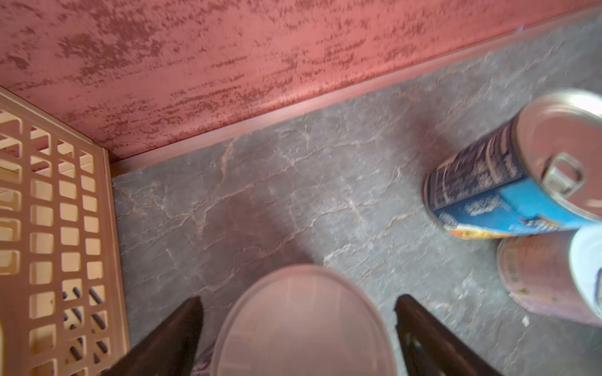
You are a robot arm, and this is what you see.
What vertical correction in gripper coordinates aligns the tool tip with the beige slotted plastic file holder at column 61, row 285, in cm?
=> Down by 5 cm
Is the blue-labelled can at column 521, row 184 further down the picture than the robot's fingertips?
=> No
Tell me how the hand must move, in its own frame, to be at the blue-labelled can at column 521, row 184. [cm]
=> Right by 14 cm / up by 3 cm / forward by 6 cm
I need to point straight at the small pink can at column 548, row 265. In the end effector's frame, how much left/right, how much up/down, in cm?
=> Right by 21 cm / down by 5 cm
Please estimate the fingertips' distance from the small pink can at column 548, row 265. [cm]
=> 22 cm
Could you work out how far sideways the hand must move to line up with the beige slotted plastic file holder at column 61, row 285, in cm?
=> Left by 18 cm
